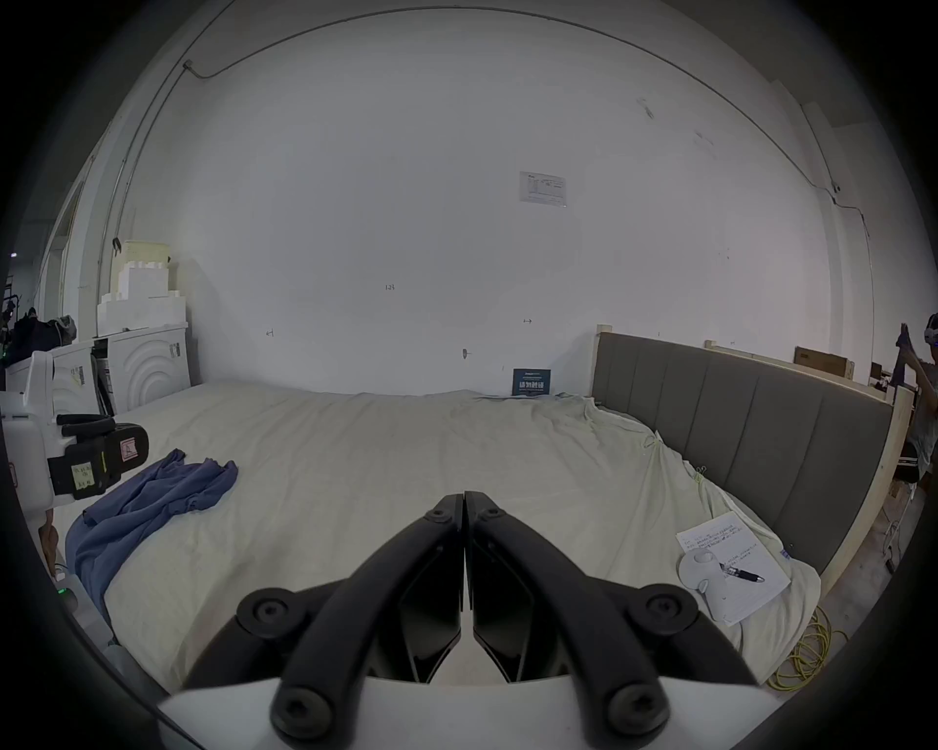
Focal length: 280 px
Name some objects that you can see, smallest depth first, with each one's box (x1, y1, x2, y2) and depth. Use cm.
- white paper sheet: [520, 172, 567, 207], 107.0 cm
- dark blue sign: [512, 369, 551, 396], 125.6 cm

